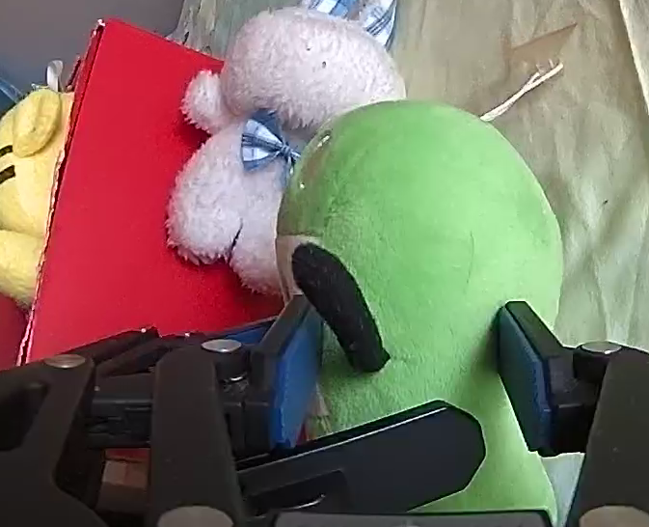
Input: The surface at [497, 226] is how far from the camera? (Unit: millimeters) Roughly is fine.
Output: It's 143 mm away.
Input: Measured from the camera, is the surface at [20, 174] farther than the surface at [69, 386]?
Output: yes
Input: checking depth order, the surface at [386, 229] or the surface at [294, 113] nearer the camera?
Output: It's the surface at [386, 229].
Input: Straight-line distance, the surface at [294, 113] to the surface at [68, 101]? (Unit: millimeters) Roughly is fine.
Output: Somewhere around 115 mm.
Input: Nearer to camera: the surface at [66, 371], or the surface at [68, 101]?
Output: That's the surface at [66, 371].
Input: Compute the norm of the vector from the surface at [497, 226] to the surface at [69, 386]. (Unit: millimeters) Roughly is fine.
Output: I'd say 91 mm.
